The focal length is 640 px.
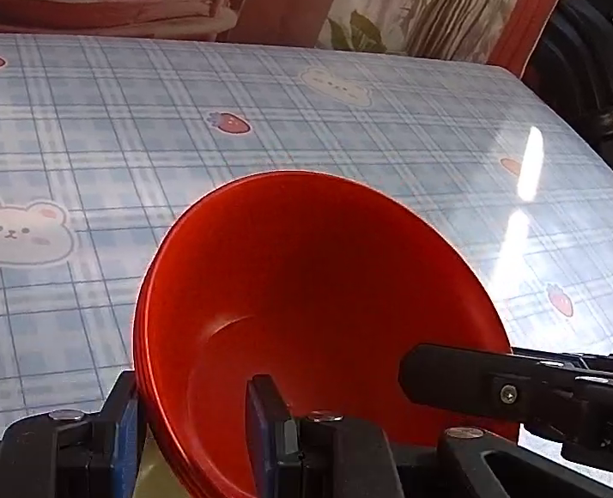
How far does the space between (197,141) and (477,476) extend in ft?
1.099

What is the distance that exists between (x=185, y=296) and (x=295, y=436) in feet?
0.258

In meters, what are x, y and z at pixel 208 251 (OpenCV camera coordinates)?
(-0.028, 0.001, 0.182)

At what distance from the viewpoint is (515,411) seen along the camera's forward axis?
170mm

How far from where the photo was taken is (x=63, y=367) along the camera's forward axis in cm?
25.1

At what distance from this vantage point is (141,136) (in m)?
0.375

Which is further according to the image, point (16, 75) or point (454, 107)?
point (454, 107)

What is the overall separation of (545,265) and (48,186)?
1.092 ft

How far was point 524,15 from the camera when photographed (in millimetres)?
789

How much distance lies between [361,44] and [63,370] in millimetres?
572

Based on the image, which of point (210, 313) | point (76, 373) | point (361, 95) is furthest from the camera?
point (361, 95)

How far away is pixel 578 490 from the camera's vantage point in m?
0.080

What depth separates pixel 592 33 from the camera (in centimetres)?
86.5

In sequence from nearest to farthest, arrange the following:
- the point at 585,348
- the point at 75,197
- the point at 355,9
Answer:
the point at 75,197 → the point at 585,348 → the point at 355,9

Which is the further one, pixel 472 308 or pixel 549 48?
pixel 549 48

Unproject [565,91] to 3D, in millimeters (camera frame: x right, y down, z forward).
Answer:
(404, -234, 920)

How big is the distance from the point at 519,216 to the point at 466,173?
0.052 meters

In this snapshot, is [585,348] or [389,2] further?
[389,2]

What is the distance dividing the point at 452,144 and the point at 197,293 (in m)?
0.377

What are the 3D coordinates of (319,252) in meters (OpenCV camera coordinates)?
(0.004, 0.001, 0.209)

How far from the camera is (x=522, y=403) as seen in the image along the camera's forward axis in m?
0.169

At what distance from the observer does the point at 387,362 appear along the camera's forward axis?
0.688 feet

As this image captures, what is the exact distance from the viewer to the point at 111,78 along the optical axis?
16.16 inches
